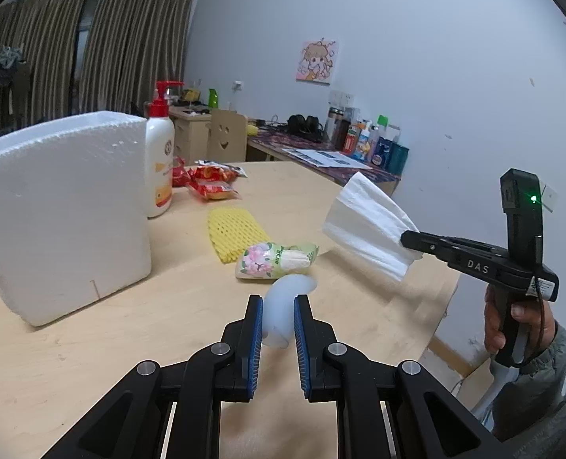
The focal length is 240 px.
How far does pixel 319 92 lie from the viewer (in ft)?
4.326

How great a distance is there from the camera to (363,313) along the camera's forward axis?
25.4 cm

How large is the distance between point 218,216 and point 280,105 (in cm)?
152.5

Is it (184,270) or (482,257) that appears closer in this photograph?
(482,257)

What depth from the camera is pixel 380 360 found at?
0.199m

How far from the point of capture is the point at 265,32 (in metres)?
1.512

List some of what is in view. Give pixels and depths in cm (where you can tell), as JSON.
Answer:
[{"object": "pale white foam tube", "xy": [287, 300], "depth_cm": 12.8}, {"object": "wooden table", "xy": [117, 351], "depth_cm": 14.8}, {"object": "flowered tissue packet", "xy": [275, 261], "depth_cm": 25.1}, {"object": "yellow foam net", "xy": [233, 231]}, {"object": "white styrofoam box", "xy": [58, 212]}, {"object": "lotion pump bottle", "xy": [159, 158], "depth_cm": 29.3}]

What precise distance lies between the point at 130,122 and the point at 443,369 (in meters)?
1.611

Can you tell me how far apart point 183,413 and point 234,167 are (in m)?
0.595

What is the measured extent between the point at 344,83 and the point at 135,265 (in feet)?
4.594

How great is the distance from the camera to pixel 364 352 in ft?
0.677

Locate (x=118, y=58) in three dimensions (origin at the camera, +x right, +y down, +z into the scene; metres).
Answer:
(-2.124, -2.295, 2.041)

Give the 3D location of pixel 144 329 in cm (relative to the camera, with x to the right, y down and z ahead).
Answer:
(-12.2, 8.7, 17.6)

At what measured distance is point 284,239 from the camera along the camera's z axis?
353mm

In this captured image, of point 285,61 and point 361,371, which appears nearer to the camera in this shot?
point 361,371

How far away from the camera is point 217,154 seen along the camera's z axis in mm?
1145

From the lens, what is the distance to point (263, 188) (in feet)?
1.671

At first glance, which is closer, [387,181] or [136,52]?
[387,181]
